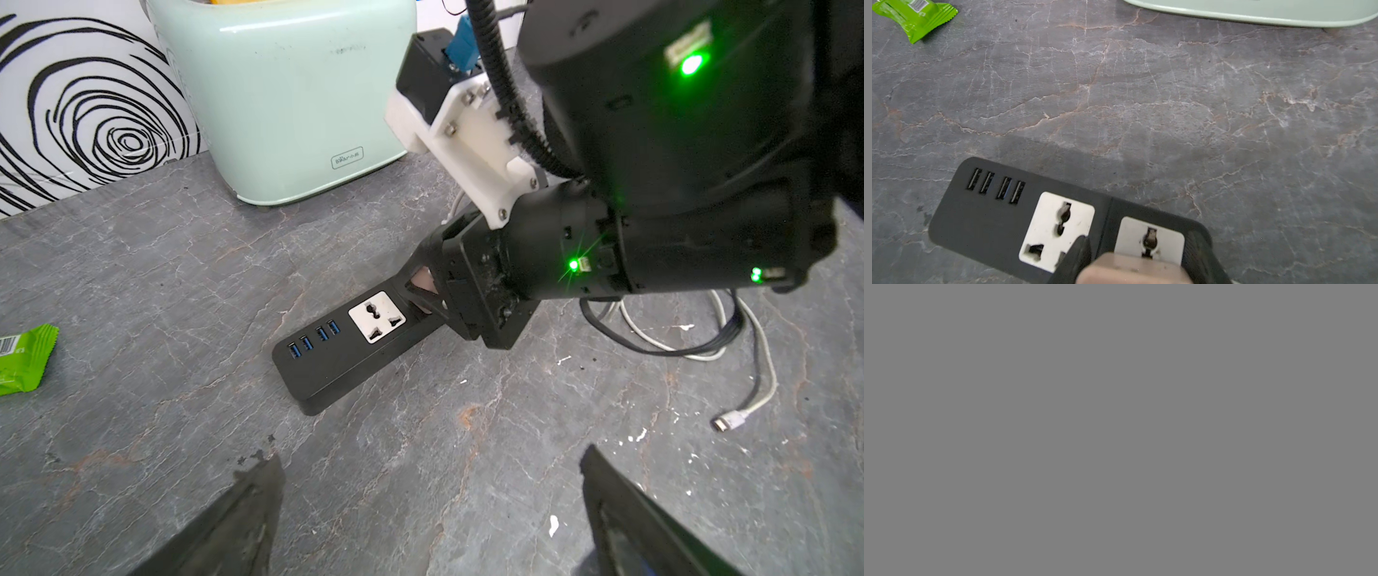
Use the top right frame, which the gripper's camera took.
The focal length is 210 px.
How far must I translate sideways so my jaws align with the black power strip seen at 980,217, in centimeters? 9.1 centimetres to the left.
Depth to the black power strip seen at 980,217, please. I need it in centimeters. 12.1 centimetres.
